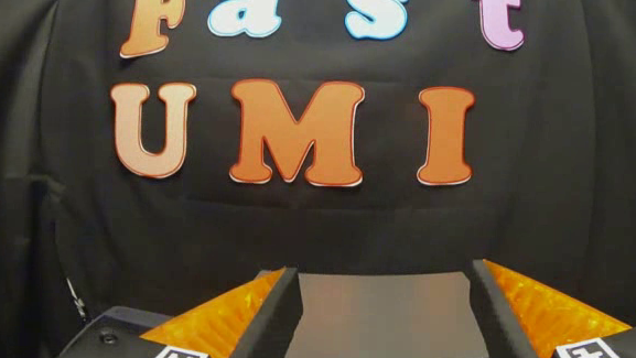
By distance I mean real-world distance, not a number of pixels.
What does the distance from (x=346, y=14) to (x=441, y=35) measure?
0.839 ft

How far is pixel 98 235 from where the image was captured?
938 millimetres

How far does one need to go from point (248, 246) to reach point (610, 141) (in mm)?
1031

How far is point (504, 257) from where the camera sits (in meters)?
0.806

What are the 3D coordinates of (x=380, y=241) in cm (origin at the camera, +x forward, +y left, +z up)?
(83.6, -14.3, -17.3)

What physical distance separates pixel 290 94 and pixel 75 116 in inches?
28.36

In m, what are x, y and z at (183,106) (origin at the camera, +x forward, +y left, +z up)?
(0.891, 0.360, 0.203)

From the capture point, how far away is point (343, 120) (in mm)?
834

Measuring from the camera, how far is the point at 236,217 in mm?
878

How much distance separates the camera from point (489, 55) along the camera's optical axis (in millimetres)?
793

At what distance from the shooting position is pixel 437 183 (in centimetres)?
81.4

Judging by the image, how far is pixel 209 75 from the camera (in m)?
0.884

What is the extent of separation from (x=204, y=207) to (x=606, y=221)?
110.1 cm

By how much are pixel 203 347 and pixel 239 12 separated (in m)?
0.989

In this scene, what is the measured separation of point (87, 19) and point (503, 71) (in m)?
1.329

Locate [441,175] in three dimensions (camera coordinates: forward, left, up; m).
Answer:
(0.812, -0.286, 0.004)

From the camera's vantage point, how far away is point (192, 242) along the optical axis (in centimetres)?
89.6

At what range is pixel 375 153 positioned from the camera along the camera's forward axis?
830 mm
